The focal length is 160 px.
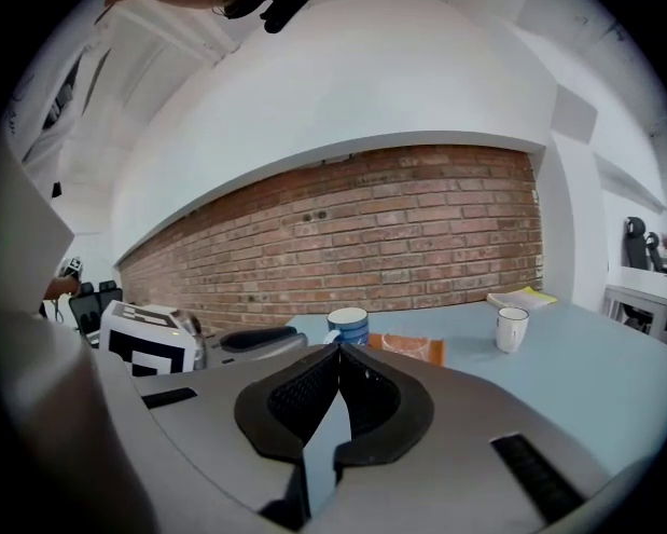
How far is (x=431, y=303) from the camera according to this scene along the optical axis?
602 millimetres

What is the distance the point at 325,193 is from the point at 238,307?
77.2 cm

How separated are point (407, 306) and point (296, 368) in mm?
652

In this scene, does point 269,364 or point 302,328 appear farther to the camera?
point 302,328

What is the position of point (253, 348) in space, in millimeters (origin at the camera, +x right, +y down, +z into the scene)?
(-79, 80, 142)

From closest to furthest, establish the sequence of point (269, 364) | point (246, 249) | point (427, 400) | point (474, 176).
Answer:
1. point (427, 400)
2. point (269, 364)
3. point (474, 176)
4. point (246, 249)

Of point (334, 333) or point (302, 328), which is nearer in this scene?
point (334, 333)

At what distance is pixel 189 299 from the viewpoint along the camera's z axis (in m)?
0.991

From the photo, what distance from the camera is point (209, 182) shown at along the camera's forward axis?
0.652 meters

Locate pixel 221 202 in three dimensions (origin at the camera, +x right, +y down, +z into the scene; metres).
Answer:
(-0.647, -0.371, 0.806)

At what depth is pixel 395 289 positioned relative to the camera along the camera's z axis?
0.634m

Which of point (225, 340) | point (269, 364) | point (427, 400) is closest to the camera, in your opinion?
point (427, 400)

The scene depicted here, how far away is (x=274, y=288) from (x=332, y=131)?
716 mm

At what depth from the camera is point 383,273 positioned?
63.9 cm

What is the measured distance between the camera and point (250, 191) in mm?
748

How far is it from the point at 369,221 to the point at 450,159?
447mm

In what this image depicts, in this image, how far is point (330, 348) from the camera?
0.323ft

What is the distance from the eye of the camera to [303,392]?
0.230 ft

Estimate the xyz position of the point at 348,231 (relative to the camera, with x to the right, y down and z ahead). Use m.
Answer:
(0.061, -0.145, 0.655)

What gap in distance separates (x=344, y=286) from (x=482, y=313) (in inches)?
21.59

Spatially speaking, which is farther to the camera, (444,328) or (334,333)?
(444,328)

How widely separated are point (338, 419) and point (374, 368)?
25.9cm

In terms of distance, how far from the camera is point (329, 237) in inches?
26.67
